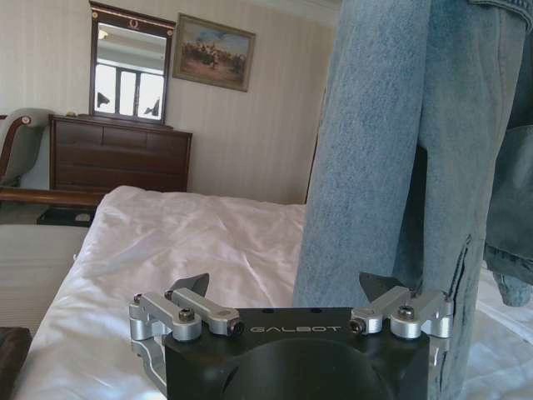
how wide the framed painting located at <216, 52> is? Use m. -> 0.80
Pick the nearer of the rumpled white sheet located at <184, 242> and the dark wooden dresser located at <117, 158>. -> rumpled white sheet
So how far away from us is the framed painting located at <216, 52> in this picture? Use m. -> 3.35
